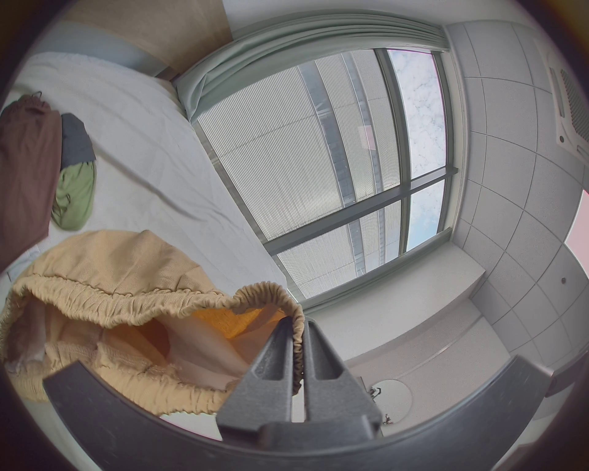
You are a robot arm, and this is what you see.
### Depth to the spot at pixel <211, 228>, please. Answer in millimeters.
Approximately 683 mm.

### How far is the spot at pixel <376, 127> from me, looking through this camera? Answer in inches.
Approximately 44.3 in.

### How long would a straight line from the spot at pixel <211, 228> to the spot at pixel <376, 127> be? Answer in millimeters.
Approximately 1503 mm.

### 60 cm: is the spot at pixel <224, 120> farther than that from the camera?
Yes.

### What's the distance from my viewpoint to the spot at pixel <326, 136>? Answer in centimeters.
Approximately 111.4 cm.

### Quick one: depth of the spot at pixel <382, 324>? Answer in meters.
Approximately 1.568 m.

